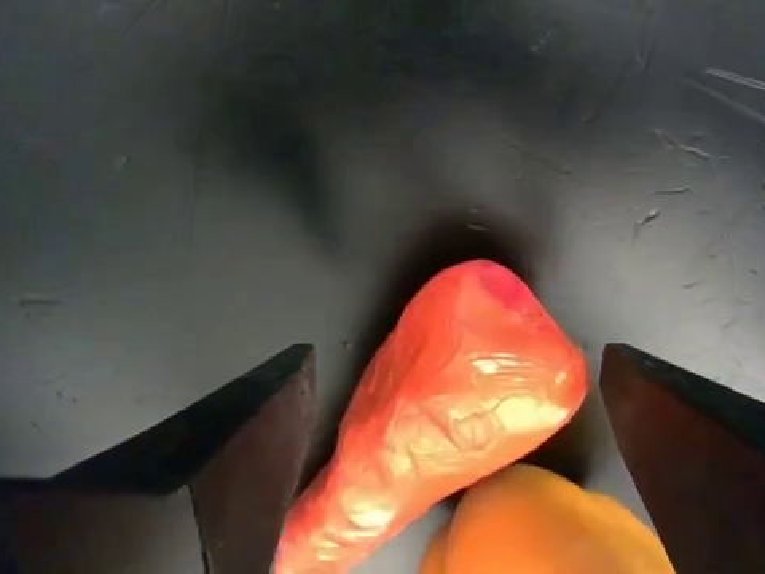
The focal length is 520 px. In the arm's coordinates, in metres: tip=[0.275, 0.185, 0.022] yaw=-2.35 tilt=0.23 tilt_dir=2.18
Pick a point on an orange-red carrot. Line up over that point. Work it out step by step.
Orange-red carrot: pixel (450, 405)
Where the gripper would land: (473, 371)
Gap right in the picture: about -0.005 m
Gap up in the picture: about -0.001 m
Picture right, in the arm's axes = (cos(yaw), sin(yaw)) = (cos(-2.35), sin(-2.35)) = (-0.703, -0.711)
Picture up, in the arm's axes = (-sin(yaw), cos(yaw)) = (0.711, -0.703)
Move = gap right * picture right + gap up * picture up = -0.005 * (-0.703, -0.711) + (-0.001) * (0.711, -0.703) = (0.003, 0.004) m
New position = tip + move = (0.275, 0.185) + (0.003, 0.004) = (0.278, 0.189) m
Distance to move = sqrt(0.003^2 + 0.004^2) = 0.005 m
Lined up to begin with (within 0.02 m)? 0.005 < 0.02, so yes
